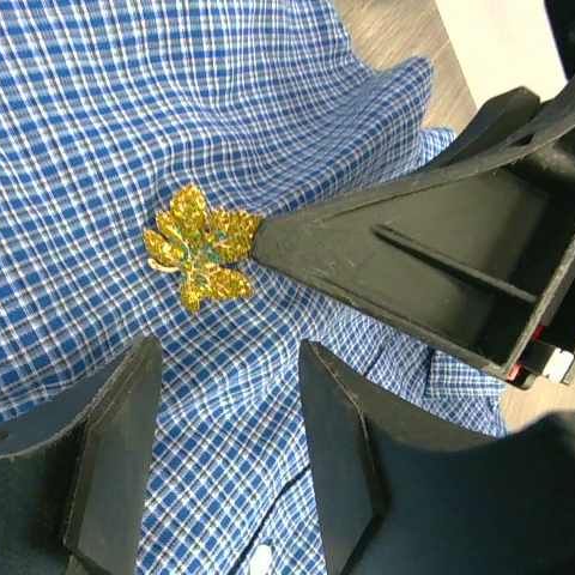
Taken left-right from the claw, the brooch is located one centimetre left.
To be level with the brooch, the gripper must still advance four centimetres.
